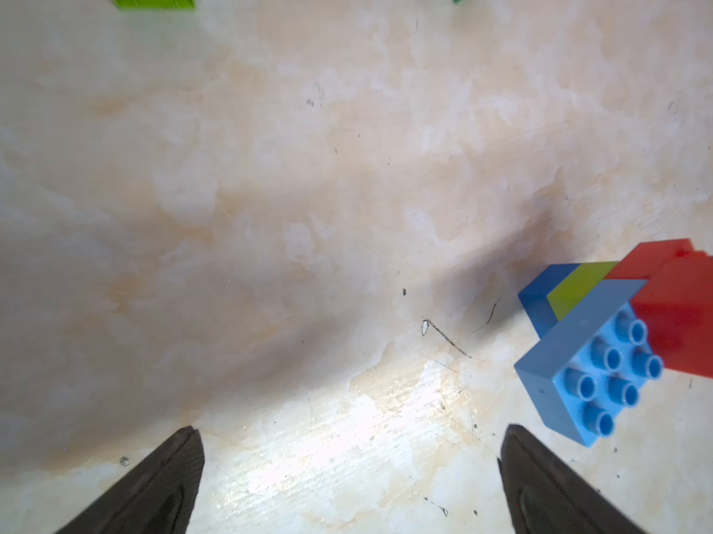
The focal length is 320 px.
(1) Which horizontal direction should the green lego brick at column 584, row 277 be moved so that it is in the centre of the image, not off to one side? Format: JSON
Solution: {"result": "left"}
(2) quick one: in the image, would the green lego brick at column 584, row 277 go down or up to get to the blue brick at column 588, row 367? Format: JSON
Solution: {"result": "down"}
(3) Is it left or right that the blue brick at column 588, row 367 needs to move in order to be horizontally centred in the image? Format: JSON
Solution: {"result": "left"}
